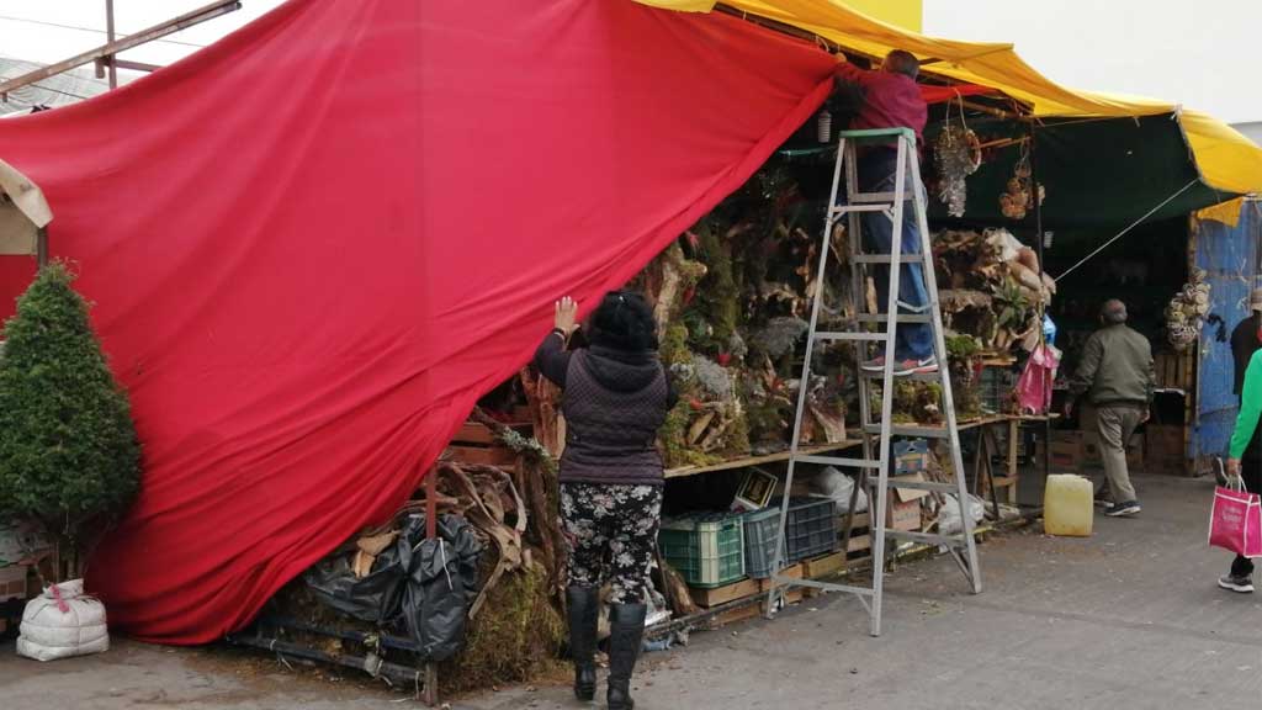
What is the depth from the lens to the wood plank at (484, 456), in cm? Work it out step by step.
Edge pixels: (444, 452), (515, 459)
True span across the line of sight ≈ 38.2 cm
Apparent span = √((515 - 444)² + (459 - 452)²) = 71 px
Focal length ≈ 1220 px
Depth = focal length × true span / apparent span = 1220 × 38.2 / 71 = 656.4 cm
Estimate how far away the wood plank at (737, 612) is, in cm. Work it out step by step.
Edge pixels: (712, 619), (762, 604)
True span across the line of sight ≈ 32.1 cm
Apparent span = √((762 - 712)² + (619 - 604)²) = 52 px
Depth = focal length × true span / apparent span = 1220 × 32.1 / 52 = 753.1 cm
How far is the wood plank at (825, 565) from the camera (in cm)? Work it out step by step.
Edge pixels: (803, 571), (847, 560)
True span across the line of sight ≈ 30.4 cm
Apparent span = √((847 - 803)² + (571 - 560)²) = 45 px
Depth = focal length × true span / apparent span = 1220 × 30.4 / 45 = 824.2 cm
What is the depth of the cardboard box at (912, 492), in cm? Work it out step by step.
Edge pixels: (894, 489), (926, 481)
True span across the line of sight ≈ 24.5 cm
Apparent span = √((926 - 894)² + (489 - 481)²) = 33 px
Depth = focal length × true span / apparent span = 1220 × 24.5 / 33 = 905.8 cm
